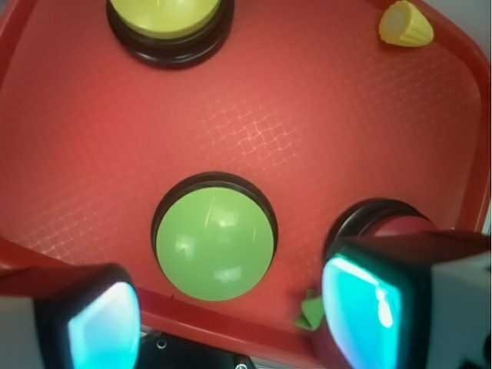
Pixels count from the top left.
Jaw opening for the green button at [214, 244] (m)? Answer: 0.071
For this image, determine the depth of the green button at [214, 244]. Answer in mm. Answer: 150
